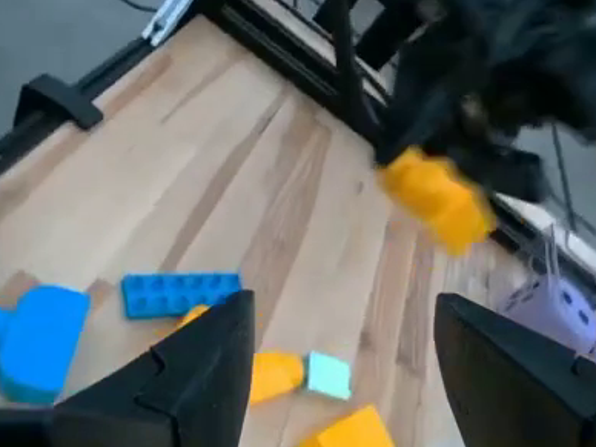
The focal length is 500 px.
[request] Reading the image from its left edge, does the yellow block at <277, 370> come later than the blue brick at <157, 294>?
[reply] yes
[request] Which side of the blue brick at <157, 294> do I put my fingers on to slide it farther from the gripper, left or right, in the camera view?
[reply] right
